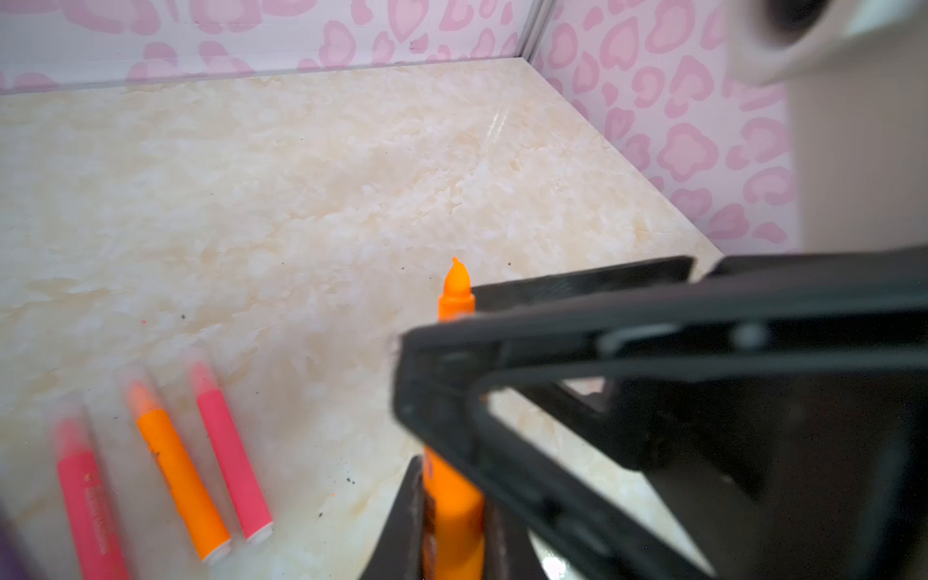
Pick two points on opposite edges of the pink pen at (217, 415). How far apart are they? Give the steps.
Real size ≈ 13.9 cm
Edge pixels: (192, 347), (263, 540)
Size in pixels = sqrt((263 - 192)^2 + (540 - 347)^2) = 206 px
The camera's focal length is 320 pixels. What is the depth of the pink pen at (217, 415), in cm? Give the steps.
Depth = focal length * real size / size in pixels = 320 * 13.9 / 206 = 21.6 cm
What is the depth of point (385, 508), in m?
0.232
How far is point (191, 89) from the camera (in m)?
0.377
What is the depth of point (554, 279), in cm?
10.2
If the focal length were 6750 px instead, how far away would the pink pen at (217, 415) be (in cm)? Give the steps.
Depth = focal length * real size / size in pixels = 6750 * 13.9 / 206 = 455.5 cm
